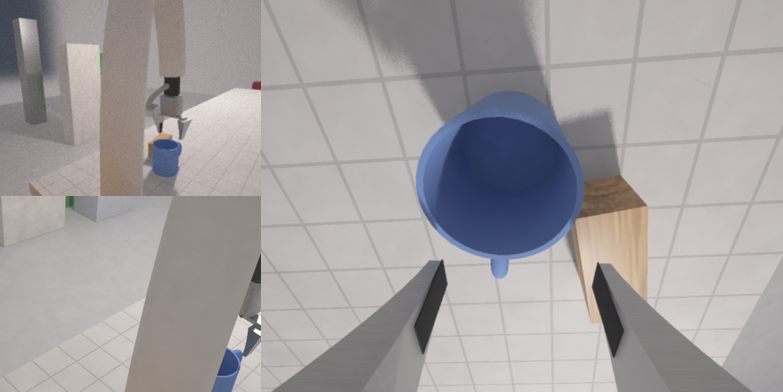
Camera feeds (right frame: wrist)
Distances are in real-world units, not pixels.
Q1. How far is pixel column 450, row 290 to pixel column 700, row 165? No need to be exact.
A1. ~240 millimetres

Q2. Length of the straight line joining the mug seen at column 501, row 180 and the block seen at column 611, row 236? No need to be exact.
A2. ~85 millimetres

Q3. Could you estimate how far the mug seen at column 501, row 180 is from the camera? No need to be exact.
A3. ~180 millimetres

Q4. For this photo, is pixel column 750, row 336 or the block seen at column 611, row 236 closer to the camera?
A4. the block seen at column 611, row 236

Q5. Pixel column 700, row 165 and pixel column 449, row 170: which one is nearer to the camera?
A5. pixel column 449, row 170

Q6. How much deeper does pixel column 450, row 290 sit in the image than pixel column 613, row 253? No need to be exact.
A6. ~84 millimetres

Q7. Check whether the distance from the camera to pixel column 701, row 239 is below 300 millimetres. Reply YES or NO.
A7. YES

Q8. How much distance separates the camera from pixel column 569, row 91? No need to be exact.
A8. ~155 millimetres

